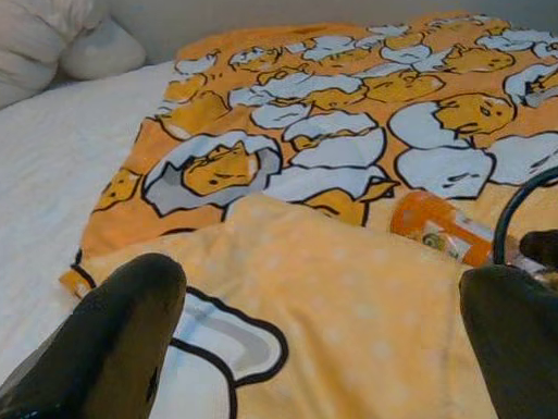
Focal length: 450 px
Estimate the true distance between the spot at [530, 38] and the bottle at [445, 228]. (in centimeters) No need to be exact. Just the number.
69
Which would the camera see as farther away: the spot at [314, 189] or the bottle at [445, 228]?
spot at [314, 189]
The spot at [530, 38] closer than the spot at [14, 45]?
Yes
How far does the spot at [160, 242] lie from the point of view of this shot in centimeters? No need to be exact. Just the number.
41
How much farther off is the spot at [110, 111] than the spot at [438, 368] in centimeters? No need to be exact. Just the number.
64
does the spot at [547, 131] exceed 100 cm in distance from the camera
No
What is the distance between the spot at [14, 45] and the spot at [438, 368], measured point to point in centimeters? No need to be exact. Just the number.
112
